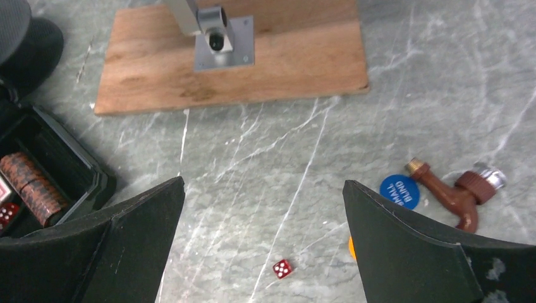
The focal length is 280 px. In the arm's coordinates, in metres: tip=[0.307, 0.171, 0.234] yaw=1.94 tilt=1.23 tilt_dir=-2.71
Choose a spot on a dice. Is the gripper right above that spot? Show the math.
Dice: at (282, 268)
Where the gripper would land: (299, 224)
Error right in the image ≈ -0.022 m
Error up in the image ≈ -0.053 m
Image right, in the arm's axes = (cos(yaw), sin(yaw)) = (cos(1.94), sin(1.94)) = (-0.361, 0.933)
Image up, in the arm's axes = (-sin(yaw), cos(yaw)) = (-0.933, -0.361)
Move = error right × image right + error up × image up = -0.022 × (-0.361, 0.933) + (-0.053) × (-0.933, -0.361) = (0.057, -0.001) m
Target = tip + move = (0.307, 0.171) + (0.057, -0.001) = (0.364, 0.170) m
Length of the move = √(0.057² + (-0.001)²) = 0.057 m
Lined up (within 0.02 m)? 0.057 ≥ 0.02, so no
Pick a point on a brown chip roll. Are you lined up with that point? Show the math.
Brown chip roll: at (45, 202)
Where the gripper would land: (299, 224)
Error right in the image ≈ -0.338 m
Error up in the image ≈ 0.028 m
Image right, in the arm's axes = (cos(yaw), sin(yaw)) = (cos(1.94), sin(1.94)) = (-0.361, 0.933)
Image up, in the arm's axes = (-sin(yaw), cos(yaw)) = (-0.933, -0.361)
Move = error right × image right + error up × image up = -0.338 × (-0.361, 0.933) + 0.028 × (-0.933, -0.361) = (0.096, -0.325) m
Target = tip + move = (0.307, 0.171) + (0.096, -0.325) = (0.403, -0.154) m
Length of the move = √(0.096² + (-0.325)²) = 0.339 m
Lined up (within 0.02 m)? 0.339 ≥ 0.02, so no
